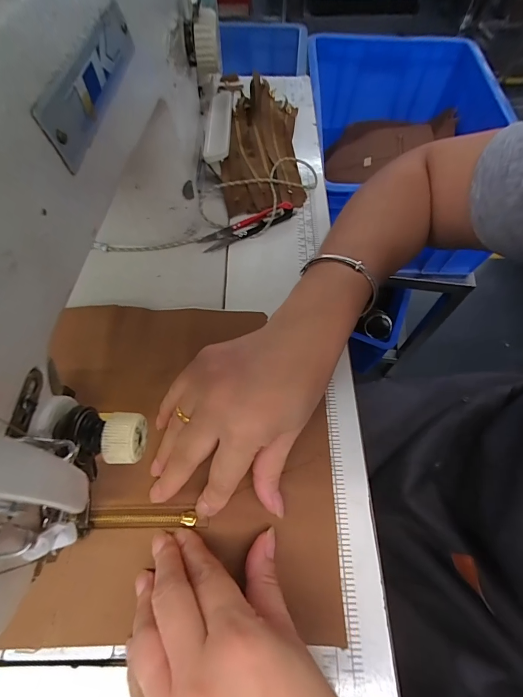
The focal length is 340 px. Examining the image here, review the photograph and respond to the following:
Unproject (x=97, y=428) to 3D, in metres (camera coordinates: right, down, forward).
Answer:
(-0.067, 0.033, 0.137)

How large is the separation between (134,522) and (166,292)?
0.644ft

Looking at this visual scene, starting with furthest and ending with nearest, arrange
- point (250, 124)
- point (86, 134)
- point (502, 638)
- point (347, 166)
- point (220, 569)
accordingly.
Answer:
point (347, 166) > point (250, 124) > point (502, 638) > point (220, 569) > point (86, 134)

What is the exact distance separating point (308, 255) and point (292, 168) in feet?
0.41

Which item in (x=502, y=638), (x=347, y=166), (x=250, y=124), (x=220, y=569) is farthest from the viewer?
(x=347, y=166)

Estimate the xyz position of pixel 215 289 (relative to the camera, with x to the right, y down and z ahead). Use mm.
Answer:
(-45, -57, 324)

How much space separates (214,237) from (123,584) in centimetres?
30.4

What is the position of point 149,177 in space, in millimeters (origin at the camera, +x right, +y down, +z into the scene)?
(-93, -143, 281)

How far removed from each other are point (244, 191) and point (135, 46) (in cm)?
19.0

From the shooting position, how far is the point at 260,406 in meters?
0.19

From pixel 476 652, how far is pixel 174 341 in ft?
1.30

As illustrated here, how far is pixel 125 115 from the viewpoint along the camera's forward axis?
183 millimetres

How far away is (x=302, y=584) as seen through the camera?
21.6 centimetres

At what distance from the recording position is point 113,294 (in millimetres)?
316

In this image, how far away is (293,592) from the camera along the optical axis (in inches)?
8.36

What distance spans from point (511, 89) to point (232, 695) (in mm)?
2448

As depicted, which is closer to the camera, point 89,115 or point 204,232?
point 89,115

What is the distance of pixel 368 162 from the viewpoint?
704mm

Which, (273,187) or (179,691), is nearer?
(179,691)

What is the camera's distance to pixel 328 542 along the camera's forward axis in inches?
9.03

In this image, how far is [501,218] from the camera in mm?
248

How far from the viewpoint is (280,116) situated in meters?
0.43

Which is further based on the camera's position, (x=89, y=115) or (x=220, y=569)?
(x=220, y=569)
